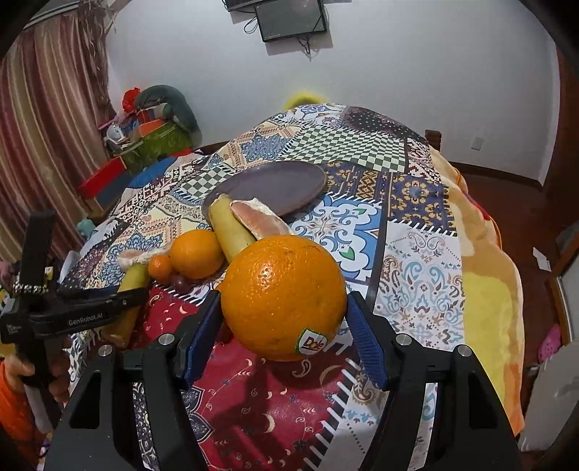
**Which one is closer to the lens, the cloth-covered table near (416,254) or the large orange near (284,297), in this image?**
large orange

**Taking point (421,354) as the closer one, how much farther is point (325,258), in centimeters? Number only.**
4.4

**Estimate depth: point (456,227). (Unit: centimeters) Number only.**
22.2

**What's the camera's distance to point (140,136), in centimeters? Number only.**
121.2

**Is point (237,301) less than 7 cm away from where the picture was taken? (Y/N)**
N

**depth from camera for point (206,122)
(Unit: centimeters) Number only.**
151.8

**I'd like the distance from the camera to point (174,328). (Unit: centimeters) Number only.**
18.3

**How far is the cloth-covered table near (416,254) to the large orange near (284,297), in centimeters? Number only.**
18.9

